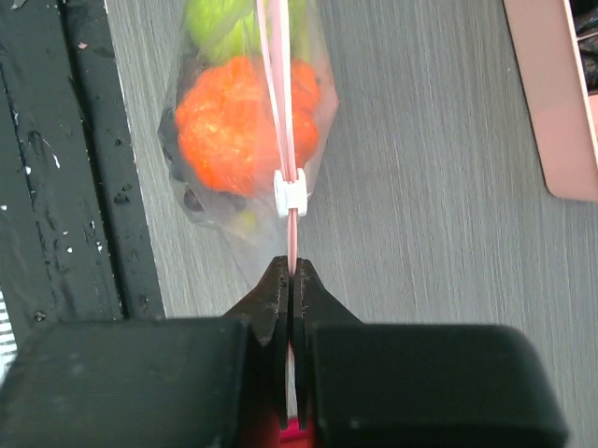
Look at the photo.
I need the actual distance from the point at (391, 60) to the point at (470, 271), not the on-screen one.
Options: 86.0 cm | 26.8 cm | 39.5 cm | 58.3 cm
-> 26.8 cm
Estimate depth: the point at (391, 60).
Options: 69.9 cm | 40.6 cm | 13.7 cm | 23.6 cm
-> 40.6 cm
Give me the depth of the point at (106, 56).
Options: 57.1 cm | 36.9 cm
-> 36.9 cm
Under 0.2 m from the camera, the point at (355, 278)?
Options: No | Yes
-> No
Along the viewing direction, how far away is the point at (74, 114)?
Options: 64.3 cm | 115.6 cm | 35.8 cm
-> 35.8 cm
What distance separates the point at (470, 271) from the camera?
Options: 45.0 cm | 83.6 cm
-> 45.0 cm
